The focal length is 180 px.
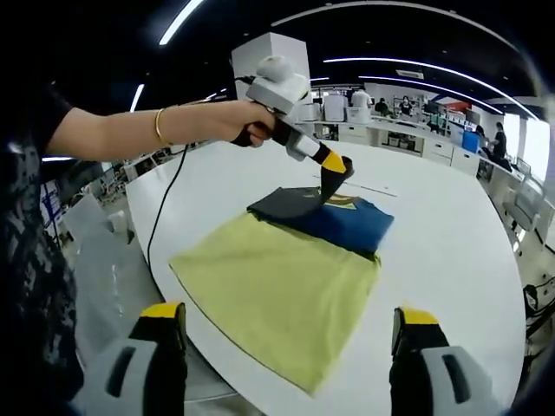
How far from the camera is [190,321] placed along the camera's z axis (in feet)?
0.753

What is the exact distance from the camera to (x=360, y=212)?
0.407 metres

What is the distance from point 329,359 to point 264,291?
143mm

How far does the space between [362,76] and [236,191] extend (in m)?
6.481

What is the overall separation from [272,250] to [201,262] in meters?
0.147

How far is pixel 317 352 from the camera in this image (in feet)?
0.601

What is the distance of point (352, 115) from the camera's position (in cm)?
197.2

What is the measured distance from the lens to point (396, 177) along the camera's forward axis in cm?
57.4

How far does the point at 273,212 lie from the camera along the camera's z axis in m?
0.440

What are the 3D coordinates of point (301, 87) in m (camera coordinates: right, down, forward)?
(0.019, -0.173, 0.186)

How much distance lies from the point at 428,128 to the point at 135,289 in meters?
5.409

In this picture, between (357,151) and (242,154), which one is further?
(242,154)

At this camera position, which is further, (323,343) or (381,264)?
(381,264)

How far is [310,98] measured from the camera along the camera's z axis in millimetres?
2776

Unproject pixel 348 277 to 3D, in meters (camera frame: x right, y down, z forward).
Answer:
(0.099, 0.089, 0.273)

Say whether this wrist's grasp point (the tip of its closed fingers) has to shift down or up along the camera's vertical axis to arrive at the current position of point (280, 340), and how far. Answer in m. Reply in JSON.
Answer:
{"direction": "down", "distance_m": 0.098}

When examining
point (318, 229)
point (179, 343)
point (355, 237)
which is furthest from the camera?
point (318, 229)

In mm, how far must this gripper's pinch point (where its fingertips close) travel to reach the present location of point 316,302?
137

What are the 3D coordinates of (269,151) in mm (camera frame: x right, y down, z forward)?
(-97, -409, 993)

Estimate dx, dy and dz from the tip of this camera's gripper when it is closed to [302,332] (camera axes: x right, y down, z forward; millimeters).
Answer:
(10, 90, 82)

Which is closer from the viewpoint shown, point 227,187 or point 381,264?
point 381,264

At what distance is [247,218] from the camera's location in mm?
434

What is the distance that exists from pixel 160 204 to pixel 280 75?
2.181ft

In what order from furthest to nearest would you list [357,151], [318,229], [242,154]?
[242,154] → [357,151] → [318,229]

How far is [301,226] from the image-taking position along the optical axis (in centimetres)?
38.7

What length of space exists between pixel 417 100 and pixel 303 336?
649.5cm

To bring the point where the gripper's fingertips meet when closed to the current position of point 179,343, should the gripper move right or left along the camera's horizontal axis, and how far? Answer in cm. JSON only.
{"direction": "left", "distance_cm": 6.2}
